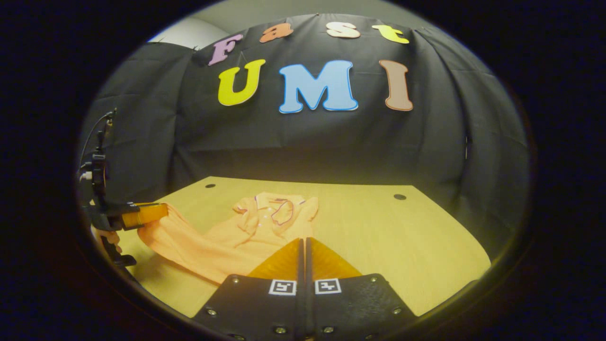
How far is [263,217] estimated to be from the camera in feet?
1.360

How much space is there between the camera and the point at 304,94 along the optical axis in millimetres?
619

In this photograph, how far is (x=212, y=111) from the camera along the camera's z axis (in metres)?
0.727

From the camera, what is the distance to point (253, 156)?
76.3 centimetres

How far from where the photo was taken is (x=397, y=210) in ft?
1.395

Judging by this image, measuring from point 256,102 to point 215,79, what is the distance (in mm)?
422

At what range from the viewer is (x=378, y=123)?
1.937ft

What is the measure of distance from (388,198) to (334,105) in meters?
0.503

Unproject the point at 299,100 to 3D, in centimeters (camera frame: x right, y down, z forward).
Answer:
(-1.8, -39.5, 63.6)

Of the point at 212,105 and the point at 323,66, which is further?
the point at 212,105

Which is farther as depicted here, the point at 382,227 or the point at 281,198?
the point at 281,198

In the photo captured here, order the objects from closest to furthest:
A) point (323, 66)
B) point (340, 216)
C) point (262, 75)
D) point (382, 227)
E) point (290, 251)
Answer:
point (290, 251) < point (382, 227) < point (340, 216) < point (323, 66) < point (262, 75)

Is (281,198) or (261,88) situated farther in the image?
(261,88)

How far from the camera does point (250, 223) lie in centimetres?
35.8

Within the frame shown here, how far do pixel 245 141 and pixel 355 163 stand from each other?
57.5cm

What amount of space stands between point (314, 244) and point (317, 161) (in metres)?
0.600

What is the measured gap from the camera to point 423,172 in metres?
0.576

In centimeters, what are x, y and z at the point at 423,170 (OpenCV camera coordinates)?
(59.9, -2.3, 57.6)

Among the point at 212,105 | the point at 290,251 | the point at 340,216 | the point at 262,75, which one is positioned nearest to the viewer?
the point at 290,251

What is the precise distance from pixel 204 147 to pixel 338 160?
0.816 metres

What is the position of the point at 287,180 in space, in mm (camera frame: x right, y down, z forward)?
(-83, 37, 779)

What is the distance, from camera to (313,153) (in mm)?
701

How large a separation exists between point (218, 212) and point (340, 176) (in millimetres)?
560
